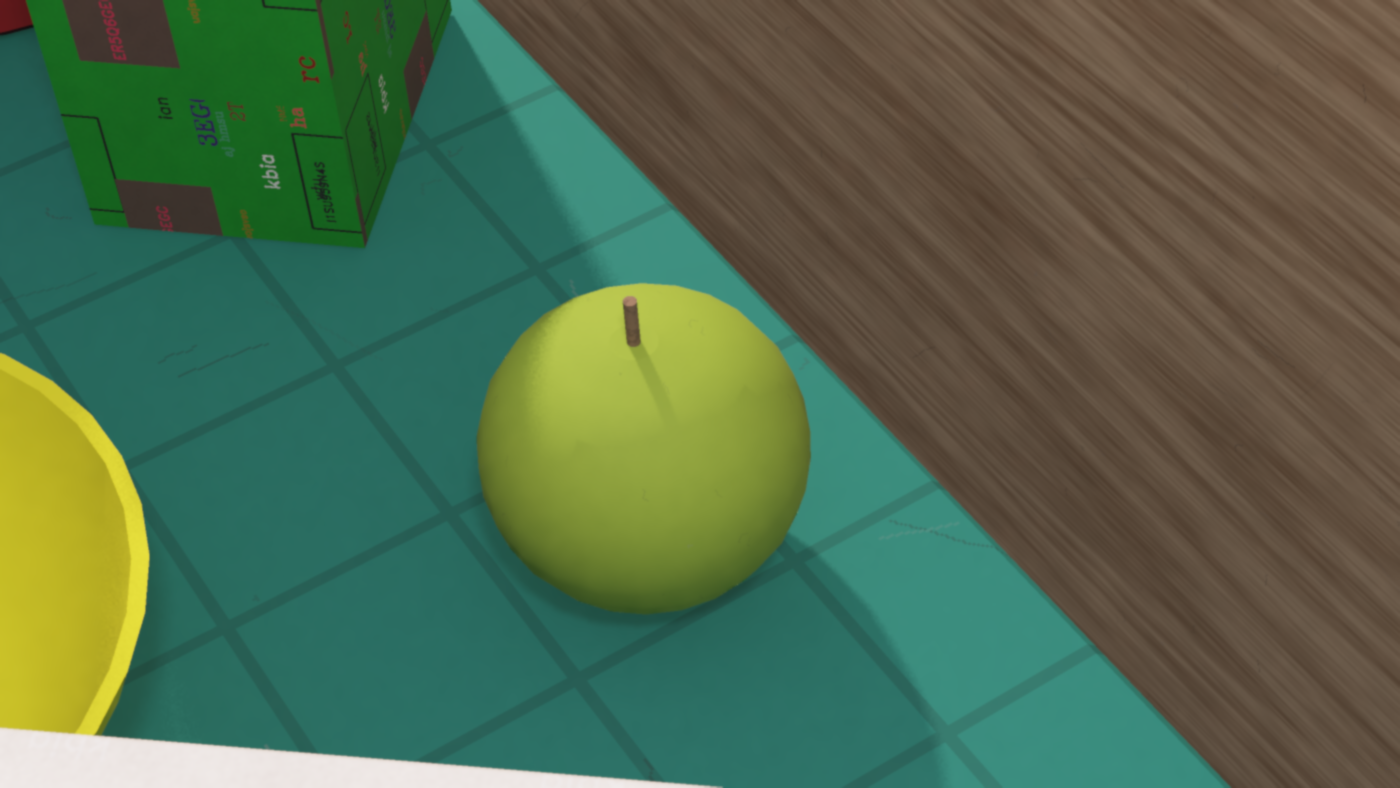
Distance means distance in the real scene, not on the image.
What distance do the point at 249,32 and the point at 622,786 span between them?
0.956 ft

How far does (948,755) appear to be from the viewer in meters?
0.456

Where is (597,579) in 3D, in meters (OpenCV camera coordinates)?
(-0.018, 0.032, 0.453)

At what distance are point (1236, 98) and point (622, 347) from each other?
393 mm

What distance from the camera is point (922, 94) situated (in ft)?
3.166

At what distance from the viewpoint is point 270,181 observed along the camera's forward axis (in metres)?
0.539

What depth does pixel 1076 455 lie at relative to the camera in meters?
0.986

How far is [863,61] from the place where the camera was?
3.264 ft

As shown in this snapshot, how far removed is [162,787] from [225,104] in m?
0.291

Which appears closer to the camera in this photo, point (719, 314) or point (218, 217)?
point (719, 314)

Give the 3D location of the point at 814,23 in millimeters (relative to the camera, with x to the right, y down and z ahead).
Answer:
(45, -145, 1017)

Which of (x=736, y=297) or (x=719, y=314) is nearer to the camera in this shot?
(x=719, y=314)

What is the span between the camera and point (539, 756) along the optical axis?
18.12 inches

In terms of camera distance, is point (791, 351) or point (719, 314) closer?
point (719, 314)

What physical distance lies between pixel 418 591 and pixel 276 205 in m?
0.102

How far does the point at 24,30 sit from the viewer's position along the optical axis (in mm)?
605

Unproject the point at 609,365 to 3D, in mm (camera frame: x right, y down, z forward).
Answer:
(-16, -5, 448)

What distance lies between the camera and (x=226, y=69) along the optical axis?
0.517 m

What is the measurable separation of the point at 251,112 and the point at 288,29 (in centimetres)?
2.6

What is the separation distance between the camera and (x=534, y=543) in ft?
1.491

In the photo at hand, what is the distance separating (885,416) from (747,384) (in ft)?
2.226
